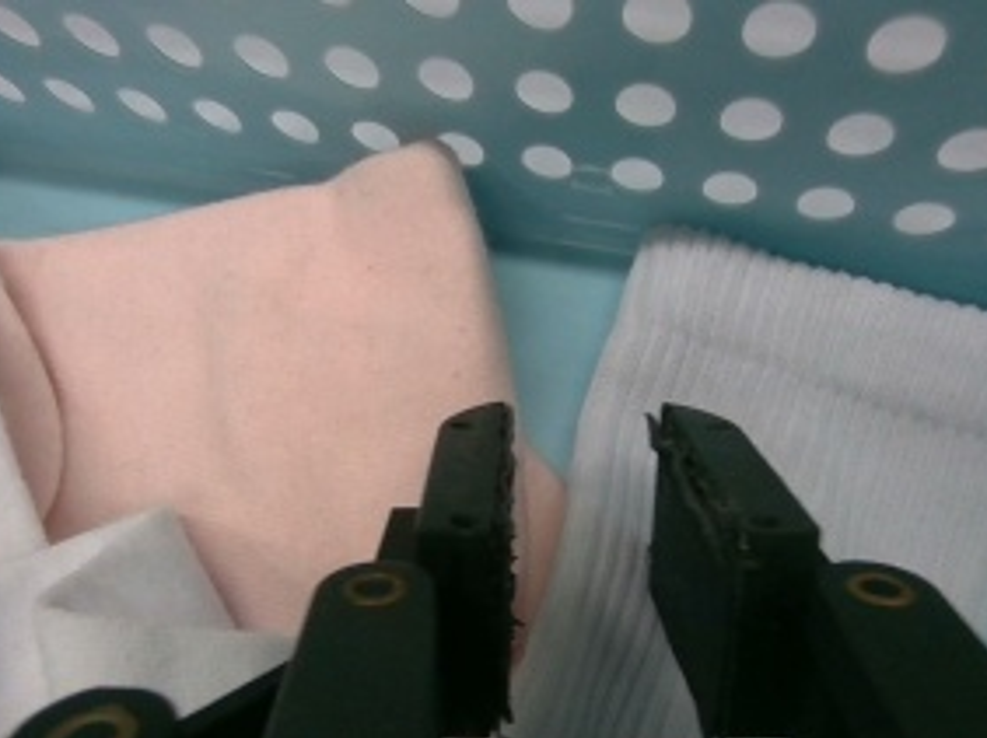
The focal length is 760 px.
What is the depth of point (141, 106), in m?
0.135
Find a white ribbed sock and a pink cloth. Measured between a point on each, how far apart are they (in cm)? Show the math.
White ribbed sock: at (880, 382), depth ~ 12.1 cm
Pink cloth: at (239, 355), depth ~ 12.6 cm
Offset across the image ~ 10.4 cm
Depth offset = 12.6 - 12.1 = 0.5 cm
Straight-line distance = sqrt(offset across the image**2 + depth offset**2) = sqrt(10.4**2 + 0.5**2) = 10.4 cm
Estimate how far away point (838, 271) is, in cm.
13.2
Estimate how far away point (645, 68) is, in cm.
10.2
